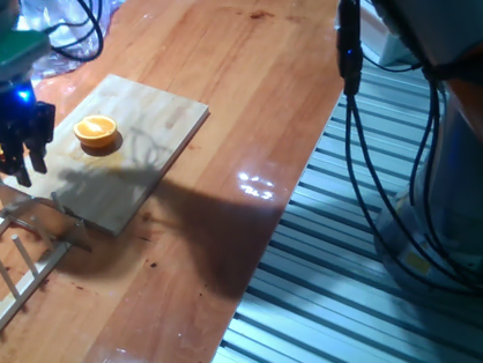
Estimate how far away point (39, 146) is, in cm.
77.8
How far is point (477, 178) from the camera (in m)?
0.654
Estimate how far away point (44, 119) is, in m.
0.783
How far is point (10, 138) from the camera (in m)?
0.725
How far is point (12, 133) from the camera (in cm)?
72.1
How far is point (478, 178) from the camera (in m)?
0.654
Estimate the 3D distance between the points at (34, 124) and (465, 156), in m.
0.574
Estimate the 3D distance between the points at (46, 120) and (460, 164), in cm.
57.0
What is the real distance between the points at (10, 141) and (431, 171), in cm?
56.2
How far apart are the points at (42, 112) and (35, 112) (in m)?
0.022
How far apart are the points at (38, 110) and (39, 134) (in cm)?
3.5
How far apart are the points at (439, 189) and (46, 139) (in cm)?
55.2
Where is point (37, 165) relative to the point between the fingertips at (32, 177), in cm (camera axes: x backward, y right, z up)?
-0.7, 0.5, 1.7
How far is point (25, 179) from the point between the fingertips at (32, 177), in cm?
2.8
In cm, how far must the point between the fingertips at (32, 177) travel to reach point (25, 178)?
2.9
